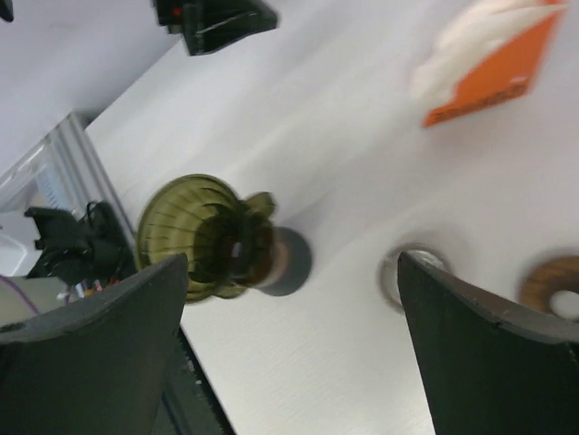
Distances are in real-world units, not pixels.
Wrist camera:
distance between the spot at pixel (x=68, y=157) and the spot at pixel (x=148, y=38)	258 millimeters
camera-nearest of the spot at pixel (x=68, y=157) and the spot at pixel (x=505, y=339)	the spot at pixel (x=505, y=339)
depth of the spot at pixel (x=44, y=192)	659 millimeters
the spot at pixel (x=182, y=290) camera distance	143 millimeters
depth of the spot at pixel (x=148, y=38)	645 millimeters
